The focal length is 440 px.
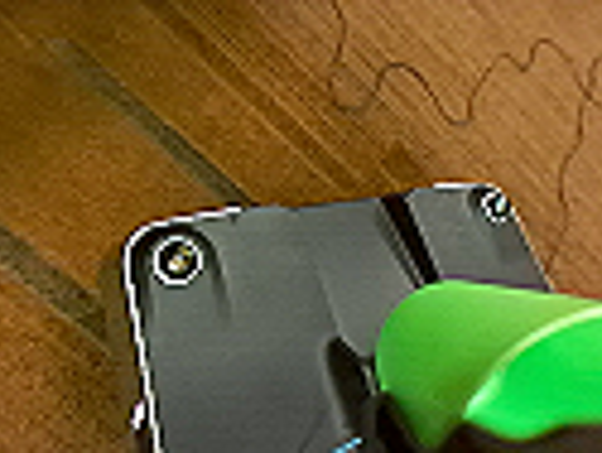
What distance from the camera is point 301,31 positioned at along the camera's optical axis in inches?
41.87

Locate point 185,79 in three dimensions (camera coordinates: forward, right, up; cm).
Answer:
(89.5, -23.3, 29.8)

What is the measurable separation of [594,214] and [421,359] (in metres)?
1.487

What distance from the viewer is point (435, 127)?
3.826 ft

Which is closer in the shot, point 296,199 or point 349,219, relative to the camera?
point 349,219

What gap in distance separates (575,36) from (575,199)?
776mm

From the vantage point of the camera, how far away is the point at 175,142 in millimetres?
845

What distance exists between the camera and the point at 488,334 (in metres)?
0.169

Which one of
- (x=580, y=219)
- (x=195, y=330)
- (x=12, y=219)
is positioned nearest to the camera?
(x=195, y=330)

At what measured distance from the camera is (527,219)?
3.958ft

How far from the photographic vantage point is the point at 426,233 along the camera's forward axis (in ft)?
2.176

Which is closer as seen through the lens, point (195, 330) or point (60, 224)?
point (195, 330)

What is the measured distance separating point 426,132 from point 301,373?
2.757ft

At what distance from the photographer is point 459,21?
1.368 meters

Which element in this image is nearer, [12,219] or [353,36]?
[12,219]

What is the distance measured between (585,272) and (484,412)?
1.307m

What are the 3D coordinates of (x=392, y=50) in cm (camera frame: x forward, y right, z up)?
(118.6, 25.2, 48.4)

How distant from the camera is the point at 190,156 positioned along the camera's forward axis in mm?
848

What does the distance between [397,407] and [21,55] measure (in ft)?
2.866

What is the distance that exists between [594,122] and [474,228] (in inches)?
47.55

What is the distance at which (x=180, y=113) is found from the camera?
2.849ft

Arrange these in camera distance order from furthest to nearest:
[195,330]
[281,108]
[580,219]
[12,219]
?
1. [580,219]
2. [281,108]
3. [12,219]
4. [195,330]

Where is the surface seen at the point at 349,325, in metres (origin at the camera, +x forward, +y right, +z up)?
(0.555, 0.062, -0.126)
